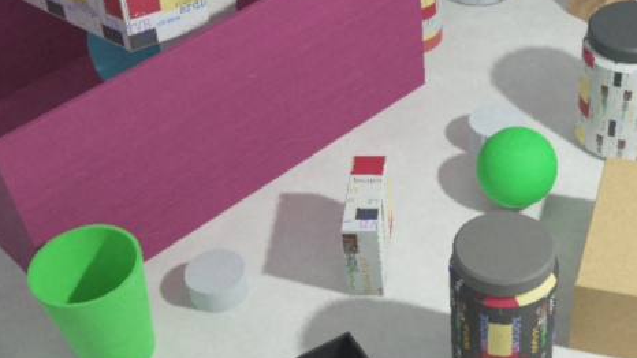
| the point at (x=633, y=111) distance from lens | 0.815 m |
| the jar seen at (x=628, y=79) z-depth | 0.796 m |
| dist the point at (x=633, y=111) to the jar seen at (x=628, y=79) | 0.032 m |
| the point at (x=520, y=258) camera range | 0.617 m |
